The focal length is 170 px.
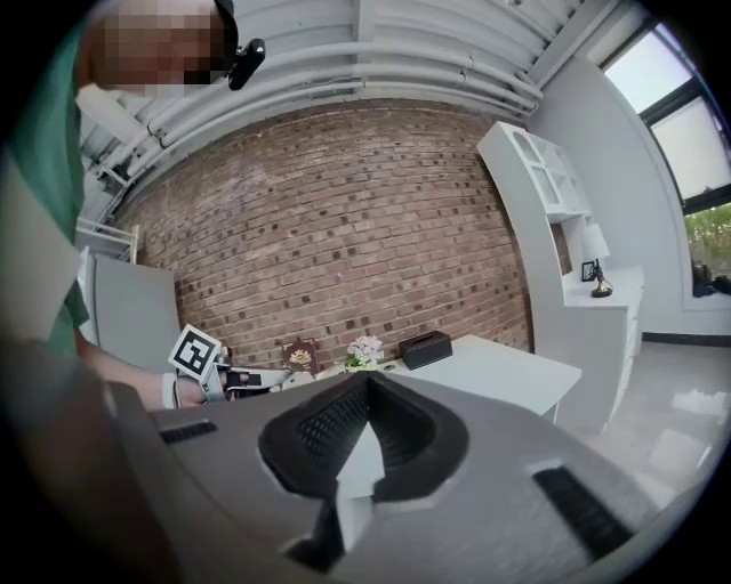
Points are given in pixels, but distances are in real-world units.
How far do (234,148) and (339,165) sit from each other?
83.8 centimetres

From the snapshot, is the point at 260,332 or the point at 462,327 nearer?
the point at 260,332

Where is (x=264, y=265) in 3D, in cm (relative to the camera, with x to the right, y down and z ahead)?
(-54.1, -11.3, 81.7)

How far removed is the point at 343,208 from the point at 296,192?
29.1 centimetres

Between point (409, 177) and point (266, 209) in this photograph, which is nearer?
point (266, 209)

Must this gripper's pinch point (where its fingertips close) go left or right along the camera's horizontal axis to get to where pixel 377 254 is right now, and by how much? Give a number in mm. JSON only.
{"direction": "right", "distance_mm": 55}

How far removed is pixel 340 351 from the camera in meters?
0.82

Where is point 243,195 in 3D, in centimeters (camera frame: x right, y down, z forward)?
(-74.5, -54.8, 83.1)

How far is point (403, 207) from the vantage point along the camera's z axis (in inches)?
35.25

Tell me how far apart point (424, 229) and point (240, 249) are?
1.02m

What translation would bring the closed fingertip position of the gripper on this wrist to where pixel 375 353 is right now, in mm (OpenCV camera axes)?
(35, 206, 538)

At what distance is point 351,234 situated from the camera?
86.3cm

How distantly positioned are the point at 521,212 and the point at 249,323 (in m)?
1.67

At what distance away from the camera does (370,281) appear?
85.5cm

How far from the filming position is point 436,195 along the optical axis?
3.011 ft

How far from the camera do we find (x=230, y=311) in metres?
0.79

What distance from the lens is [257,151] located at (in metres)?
0.85

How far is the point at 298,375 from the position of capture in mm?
250

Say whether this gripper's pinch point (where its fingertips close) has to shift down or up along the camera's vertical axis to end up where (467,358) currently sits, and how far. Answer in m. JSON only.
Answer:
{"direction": "down", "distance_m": 0.239}

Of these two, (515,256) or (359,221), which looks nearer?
(359,221)

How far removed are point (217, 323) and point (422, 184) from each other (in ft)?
4.69

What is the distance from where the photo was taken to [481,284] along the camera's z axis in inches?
35.68

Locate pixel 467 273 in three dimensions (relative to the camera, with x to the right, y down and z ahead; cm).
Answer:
(56.9, -7.8, 90.3)

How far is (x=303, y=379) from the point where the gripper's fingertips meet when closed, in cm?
19.9

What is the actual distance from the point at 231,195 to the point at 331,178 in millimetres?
642
